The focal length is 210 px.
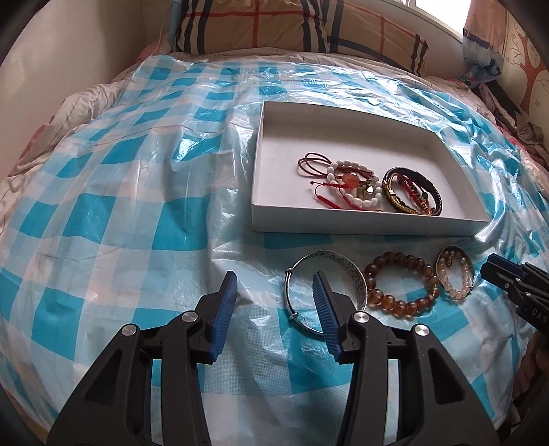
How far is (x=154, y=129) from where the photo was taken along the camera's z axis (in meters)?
0.246

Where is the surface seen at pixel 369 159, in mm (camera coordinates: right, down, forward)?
(123, -81, 242)

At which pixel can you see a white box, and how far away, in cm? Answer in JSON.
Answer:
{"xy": [364, 228], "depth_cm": 16.8}

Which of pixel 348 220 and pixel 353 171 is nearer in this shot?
pixel 348 220

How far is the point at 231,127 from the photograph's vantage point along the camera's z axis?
25.5cm

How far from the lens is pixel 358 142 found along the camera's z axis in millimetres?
260

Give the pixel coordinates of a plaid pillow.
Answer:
(274,27)

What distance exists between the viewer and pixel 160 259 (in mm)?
157

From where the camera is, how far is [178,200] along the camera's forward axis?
0.194m

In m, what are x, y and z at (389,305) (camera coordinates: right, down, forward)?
(0.089, 0.063, 0.135)

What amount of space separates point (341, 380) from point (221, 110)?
38.6 centimetres

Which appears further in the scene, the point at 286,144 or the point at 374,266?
the point at 286,144

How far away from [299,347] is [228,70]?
0.683m

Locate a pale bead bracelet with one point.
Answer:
[457,277]

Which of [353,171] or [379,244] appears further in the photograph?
[353,171]

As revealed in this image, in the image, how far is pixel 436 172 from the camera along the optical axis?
246mm

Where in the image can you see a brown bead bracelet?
(399,286)

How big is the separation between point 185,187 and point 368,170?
0.202m

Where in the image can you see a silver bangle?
[353,271]

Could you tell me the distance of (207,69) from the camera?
1.613ft

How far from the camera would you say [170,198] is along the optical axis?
196mm

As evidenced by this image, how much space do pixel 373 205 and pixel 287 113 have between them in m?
0.166
